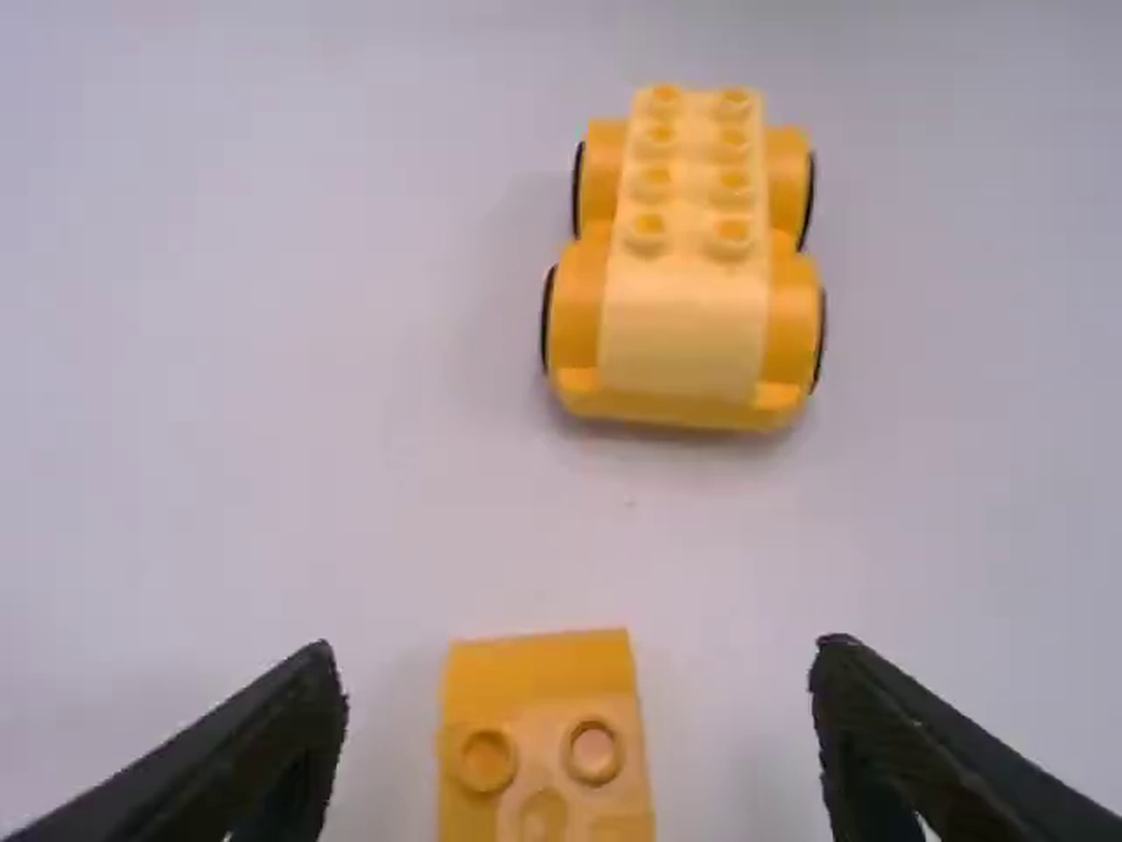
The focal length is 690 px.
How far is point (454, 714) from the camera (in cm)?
11.0
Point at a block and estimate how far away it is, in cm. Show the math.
Location: (546, 756)
Edge pixels: (437, 734), (644, 734)
Size in pixels = 644 - 437 = 207 px
True size ≈ 3.2 cm
Distance from the camera = focal length × true size / size in pixels = 690 × 3.2 / 207 = 10.7 cm
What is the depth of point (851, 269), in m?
0.191
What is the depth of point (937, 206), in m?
0.204
